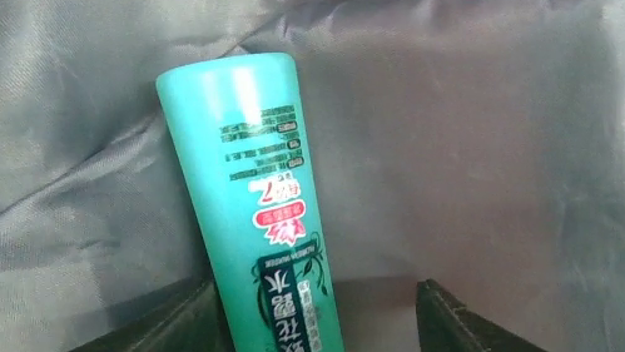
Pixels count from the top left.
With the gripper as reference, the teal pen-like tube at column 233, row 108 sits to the left.
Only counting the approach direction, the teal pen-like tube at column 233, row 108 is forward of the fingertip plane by 0.9 cm.
